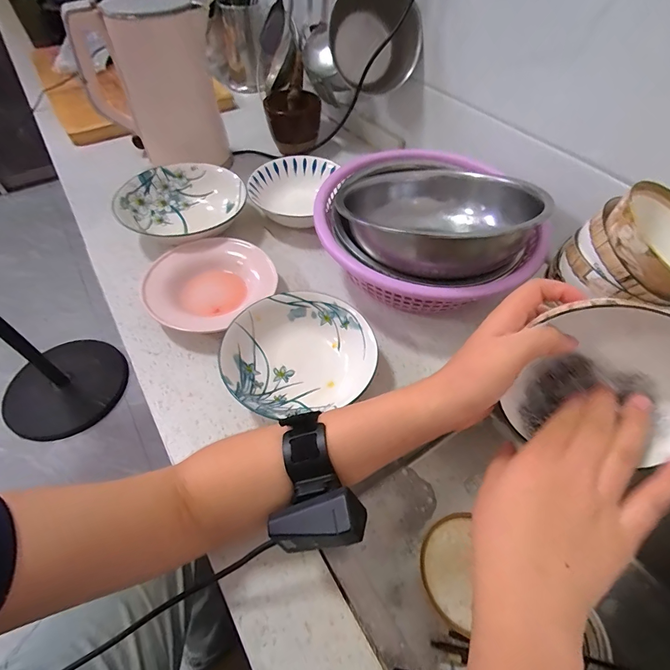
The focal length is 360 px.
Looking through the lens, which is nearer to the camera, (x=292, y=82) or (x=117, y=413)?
(x=292, y=82)

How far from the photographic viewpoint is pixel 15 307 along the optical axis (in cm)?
139.5

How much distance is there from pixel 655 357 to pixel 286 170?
1.945ft

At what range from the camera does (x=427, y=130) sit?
0.635 metres

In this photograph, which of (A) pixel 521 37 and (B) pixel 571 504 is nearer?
(B) pixel 571 504

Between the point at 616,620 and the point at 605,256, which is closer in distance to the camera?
the point at 605,256

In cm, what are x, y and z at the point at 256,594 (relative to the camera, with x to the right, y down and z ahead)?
(-6.8, 22.5, 31.3)

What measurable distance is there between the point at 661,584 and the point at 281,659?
49.2 cm

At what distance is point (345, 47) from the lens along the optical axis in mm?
642

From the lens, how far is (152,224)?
59.0 centimetres

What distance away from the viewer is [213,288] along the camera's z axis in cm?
50.5

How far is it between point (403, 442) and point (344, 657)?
185 millimetres

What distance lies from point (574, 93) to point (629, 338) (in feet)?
1.496

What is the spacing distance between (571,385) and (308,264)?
1.270 ft

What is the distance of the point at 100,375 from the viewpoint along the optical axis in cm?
123.0

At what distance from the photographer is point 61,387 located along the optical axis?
115.6 cm

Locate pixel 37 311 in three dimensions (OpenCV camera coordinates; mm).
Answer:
(-1170, -93, 1419)

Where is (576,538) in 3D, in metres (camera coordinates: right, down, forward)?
(0.146, 0.123, 0.218)

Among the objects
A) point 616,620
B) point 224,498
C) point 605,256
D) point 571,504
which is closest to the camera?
point 571,504

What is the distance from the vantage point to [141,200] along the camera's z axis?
1.949 feet

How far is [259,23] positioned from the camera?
2.820 ft

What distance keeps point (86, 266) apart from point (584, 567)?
6.103 ft

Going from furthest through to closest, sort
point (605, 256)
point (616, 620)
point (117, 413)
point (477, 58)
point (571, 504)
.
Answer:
point (117, 413)
point (477, 58)
point (616, 620)
point (605, 256)
point (571, 504)
